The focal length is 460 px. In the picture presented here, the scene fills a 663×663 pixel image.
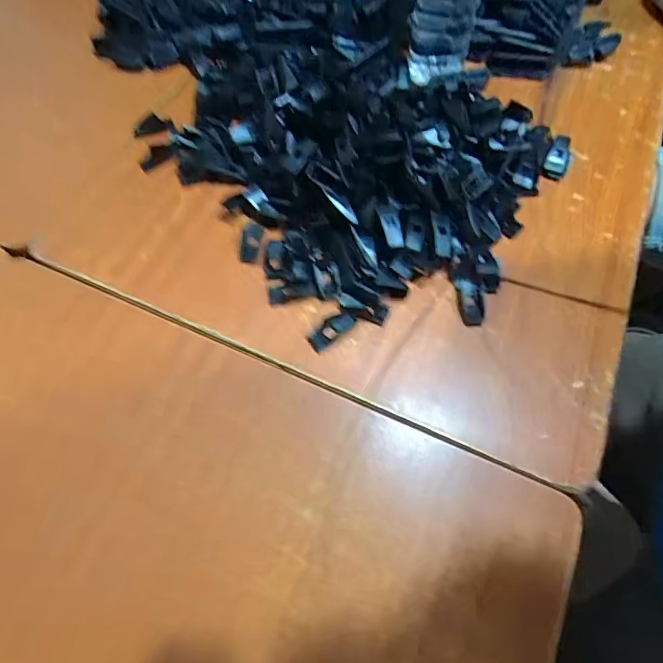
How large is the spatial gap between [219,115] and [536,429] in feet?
1.396

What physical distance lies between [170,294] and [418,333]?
0.211 metres

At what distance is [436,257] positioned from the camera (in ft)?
1.276

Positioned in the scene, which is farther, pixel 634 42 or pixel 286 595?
pixel 634 42

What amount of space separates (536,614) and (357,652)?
11.3 cm

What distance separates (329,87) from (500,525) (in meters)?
0.413

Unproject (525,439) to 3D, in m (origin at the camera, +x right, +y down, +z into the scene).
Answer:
(0.141, 0.078, 0.331)

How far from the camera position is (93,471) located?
1.081ft

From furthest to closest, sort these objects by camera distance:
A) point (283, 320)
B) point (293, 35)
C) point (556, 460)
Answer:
point (293, 35)
point (283, 320)
point (556, 460)

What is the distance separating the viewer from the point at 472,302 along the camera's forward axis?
38.4 cm

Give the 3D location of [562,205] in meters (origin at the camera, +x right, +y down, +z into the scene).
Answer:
(0.224, -0.122, 0.443)

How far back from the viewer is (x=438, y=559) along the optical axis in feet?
0.980

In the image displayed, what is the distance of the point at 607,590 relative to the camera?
0.453 meters

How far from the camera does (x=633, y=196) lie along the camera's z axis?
45.1 cm

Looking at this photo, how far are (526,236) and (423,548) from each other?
285 millimetres

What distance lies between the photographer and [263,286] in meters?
0.392

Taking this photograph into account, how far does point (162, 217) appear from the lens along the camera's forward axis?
0.431 metres

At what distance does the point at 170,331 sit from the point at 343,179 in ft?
0.643

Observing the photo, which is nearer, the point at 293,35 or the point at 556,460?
the point at 556,460

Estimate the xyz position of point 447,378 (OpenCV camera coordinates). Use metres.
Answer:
(0.090, 0.037, 0.354)

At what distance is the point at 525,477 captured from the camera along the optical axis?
1.050 feet

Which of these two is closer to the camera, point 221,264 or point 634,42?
point 221,264

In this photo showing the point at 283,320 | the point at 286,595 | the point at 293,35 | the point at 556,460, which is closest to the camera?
the point at 286,595
